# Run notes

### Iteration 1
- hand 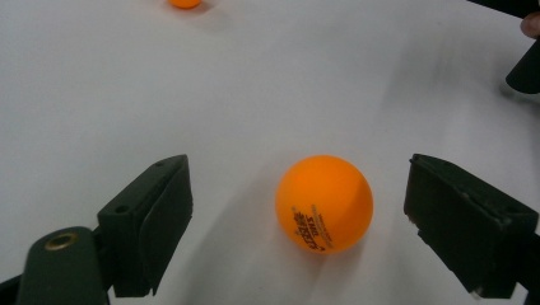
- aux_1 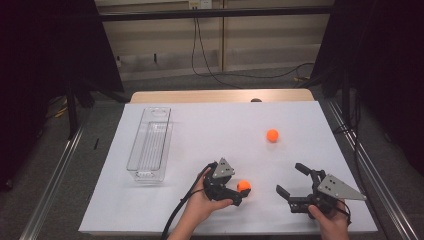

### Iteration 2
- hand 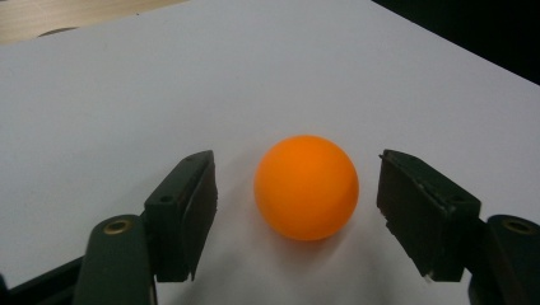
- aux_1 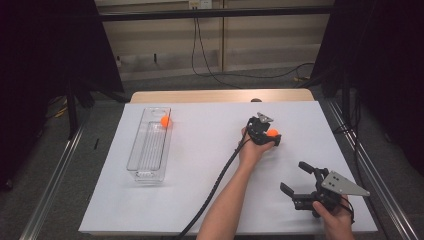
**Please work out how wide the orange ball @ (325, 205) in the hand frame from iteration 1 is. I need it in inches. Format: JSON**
{"estimate_in": 1.5}

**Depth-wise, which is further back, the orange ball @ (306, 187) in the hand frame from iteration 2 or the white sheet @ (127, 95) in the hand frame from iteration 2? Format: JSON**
{"estimate": "white sheet"}

